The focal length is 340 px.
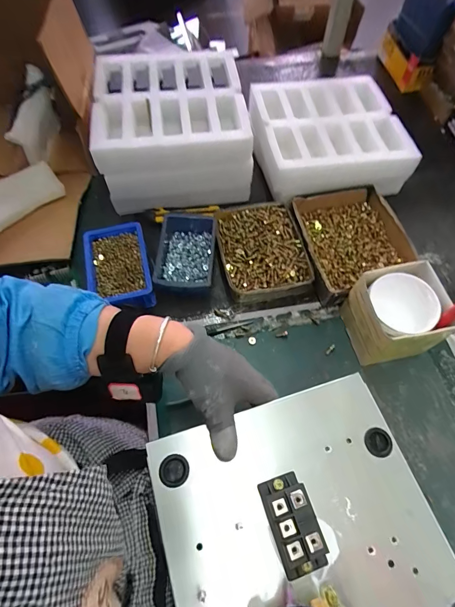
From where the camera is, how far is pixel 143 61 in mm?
638

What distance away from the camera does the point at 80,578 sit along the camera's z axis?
19.9cm

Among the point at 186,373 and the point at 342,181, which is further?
the point at 342,181

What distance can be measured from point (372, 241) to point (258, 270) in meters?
0.23

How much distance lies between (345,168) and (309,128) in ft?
0.39

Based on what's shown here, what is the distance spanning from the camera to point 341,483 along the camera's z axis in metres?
0.34

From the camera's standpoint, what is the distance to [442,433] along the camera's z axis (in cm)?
48.1

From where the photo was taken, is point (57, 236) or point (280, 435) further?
point (57, 236)

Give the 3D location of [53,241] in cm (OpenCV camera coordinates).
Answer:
(-31.0, -11.1, 60.3)

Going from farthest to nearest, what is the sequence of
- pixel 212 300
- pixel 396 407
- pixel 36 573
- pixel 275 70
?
pixel 275 70
pixel 212 300
pixel 396 407
pixel 36 573

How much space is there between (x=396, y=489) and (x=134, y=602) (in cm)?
26.9

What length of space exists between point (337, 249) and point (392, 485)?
0.40 m

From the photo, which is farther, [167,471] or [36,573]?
[167,471]

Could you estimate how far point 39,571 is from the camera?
0.17 m

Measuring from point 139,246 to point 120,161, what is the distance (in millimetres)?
137

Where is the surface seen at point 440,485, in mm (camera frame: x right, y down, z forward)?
(285, 244, 453)

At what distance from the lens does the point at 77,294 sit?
0.34 metres

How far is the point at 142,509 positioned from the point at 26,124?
0.69 meters

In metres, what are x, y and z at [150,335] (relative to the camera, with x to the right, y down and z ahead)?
(-0.081, 0.034, 0.357)

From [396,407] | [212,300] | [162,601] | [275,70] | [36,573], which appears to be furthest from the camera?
[275,70]

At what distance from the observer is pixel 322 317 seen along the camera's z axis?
566 mm

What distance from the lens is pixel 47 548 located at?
18.1 centimetres

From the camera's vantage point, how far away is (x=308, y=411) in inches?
14.74
